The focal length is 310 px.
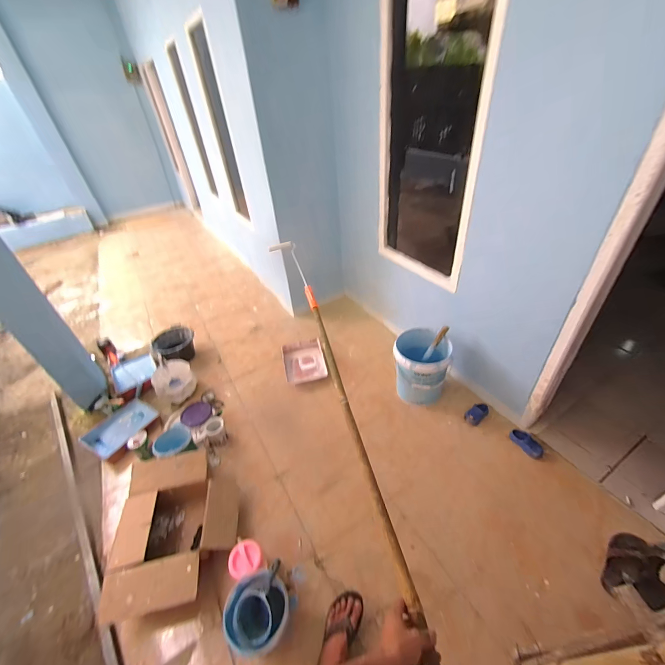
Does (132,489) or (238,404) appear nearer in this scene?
(132,489)

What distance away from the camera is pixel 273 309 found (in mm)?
2813

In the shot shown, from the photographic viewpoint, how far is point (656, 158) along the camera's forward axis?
884 mm

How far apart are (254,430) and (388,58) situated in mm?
2092

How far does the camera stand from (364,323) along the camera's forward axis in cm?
257.6

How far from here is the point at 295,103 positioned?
2.020 metres

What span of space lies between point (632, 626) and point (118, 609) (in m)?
1.737

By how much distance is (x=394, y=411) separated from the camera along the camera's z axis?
1.868 metres

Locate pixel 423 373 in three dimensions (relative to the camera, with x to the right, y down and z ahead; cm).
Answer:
(49.6, 22.5, 170.9)

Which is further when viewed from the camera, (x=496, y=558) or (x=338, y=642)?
(x=496, y=558)

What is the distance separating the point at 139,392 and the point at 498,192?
2754 mm

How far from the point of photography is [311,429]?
5.900 feet

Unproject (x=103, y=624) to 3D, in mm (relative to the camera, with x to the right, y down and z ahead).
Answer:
(-845, 1077, 1159)

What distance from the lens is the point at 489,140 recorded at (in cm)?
200.2

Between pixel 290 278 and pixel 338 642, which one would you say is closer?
pixel 338 642

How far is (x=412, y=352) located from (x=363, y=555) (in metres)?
1.027

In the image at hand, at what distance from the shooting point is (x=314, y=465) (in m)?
1.667

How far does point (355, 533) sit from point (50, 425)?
2121mm

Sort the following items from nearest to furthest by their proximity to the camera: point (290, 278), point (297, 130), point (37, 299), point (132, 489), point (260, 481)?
point (132, 489) → point (260, 481) → point (37, 299) → point (297, 130) → point (290, 278)

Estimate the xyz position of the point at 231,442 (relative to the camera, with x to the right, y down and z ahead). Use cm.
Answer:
(-59.0, 64.0, 183.3)

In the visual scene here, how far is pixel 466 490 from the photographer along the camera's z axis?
149.8cm

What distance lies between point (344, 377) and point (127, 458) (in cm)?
131.5

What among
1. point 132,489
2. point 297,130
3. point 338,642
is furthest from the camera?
point 297,130
